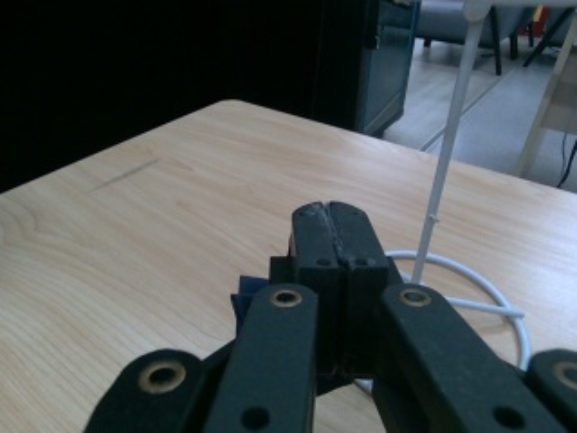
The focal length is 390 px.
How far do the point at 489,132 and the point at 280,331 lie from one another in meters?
2.287

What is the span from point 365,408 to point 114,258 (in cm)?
22.6

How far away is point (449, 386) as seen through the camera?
50mm

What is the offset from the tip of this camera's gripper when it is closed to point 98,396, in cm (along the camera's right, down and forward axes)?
(-12.2, 9.9, 11.7)

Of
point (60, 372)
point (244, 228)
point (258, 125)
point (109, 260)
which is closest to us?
point (60, 372)

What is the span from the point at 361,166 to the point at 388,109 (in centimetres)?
159.4

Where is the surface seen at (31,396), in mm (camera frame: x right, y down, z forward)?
(-150, 105, 230)

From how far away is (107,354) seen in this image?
0.825 ft

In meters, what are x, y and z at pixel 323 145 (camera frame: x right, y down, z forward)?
(0.044, -0.089, 0.488)

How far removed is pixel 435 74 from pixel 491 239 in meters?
2.844

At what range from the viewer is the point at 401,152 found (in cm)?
47.2

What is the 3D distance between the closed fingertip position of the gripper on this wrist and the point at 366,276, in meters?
0.034

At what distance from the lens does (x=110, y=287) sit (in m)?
0.298

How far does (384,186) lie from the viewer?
41.0 cm

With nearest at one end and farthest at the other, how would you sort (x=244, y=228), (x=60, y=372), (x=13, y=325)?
(x=60, y=372)
(x=13, y=325)
(x=244, y=228)

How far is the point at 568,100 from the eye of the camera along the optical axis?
121.0cm

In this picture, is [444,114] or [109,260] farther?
[444,114]

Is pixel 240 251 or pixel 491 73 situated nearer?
pixel 240 251

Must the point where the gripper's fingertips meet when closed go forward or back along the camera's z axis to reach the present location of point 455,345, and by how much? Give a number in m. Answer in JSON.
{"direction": "back", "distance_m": 0.054}

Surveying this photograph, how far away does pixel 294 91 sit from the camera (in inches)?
54.92

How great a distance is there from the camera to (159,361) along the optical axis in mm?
58

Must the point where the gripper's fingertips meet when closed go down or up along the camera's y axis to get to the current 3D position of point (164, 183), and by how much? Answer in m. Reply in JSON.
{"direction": "up", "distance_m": 0.042}

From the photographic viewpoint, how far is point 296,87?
138.3 cm

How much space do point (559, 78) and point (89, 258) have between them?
55.52 inches

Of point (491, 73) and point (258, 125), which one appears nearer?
point (258, 125)

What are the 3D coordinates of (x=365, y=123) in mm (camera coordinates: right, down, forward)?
(333, -403, 1696)

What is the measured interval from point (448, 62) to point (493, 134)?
134.8 centimetres
